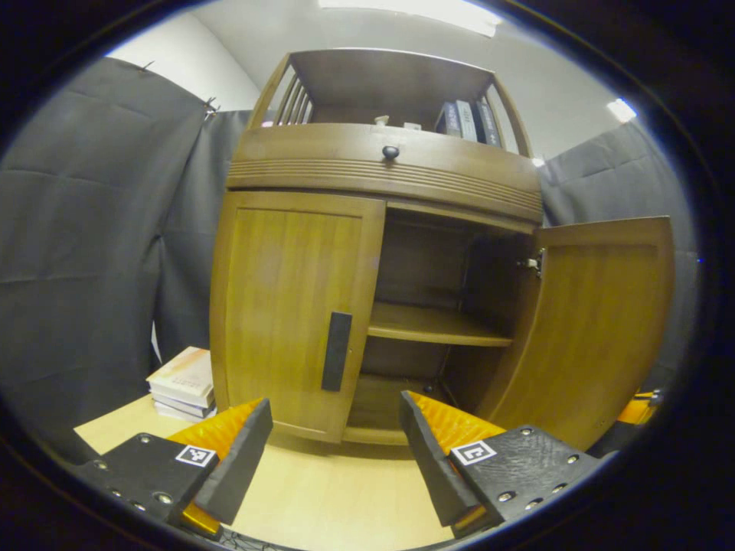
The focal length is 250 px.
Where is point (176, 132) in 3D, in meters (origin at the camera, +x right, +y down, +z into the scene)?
(-0.854, -0.791, 0.680)

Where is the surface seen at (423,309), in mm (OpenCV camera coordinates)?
(159, 106, 662)

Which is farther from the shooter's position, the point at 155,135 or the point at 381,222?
the point at 155,135

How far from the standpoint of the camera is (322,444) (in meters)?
0.478

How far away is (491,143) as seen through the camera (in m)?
0.472

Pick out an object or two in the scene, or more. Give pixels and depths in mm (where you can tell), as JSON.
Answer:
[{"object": "light wooden bench", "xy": [334, 497]}, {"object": "bare inner shelf", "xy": [433, 325]}, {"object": "double-door shoe cabinet", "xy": [378, 175], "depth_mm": 367}]

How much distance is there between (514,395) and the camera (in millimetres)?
337

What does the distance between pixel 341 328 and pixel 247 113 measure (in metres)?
1.318

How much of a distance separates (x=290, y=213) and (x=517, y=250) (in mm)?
439

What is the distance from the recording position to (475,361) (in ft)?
1.755

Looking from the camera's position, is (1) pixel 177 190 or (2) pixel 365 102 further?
(1) pixel 177 190

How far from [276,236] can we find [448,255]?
1.801 ft

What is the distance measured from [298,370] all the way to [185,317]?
77.9cm

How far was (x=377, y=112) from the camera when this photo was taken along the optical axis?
0.712 metres

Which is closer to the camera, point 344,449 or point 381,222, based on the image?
point 381,222

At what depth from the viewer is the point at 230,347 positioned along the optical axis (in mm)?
390

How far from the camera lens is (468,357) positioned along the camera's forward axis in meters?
0.590

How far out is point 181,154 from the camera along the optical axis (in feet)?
2.469
